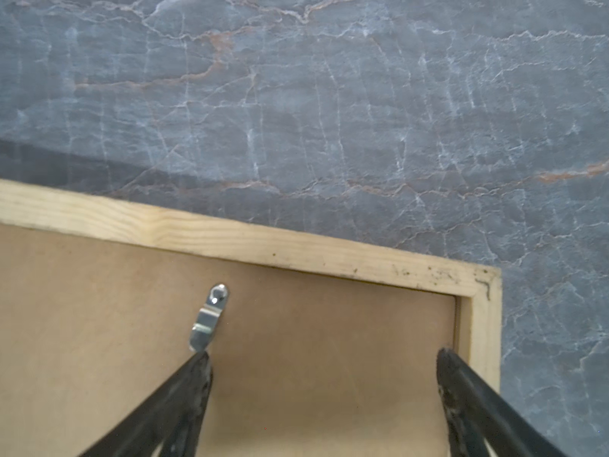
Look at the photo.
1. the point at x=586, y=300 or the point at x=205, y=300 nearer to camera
That's the point at x=205, y=300.
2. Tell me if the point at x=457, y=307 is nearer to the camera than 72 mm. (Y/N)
N.
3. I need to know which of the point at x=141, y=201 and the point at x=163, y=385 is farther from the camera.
The point at x=141, y=201 is further away.
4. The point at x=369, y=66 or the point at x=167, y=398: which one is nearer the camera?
Going with the point at x=167, y=398.
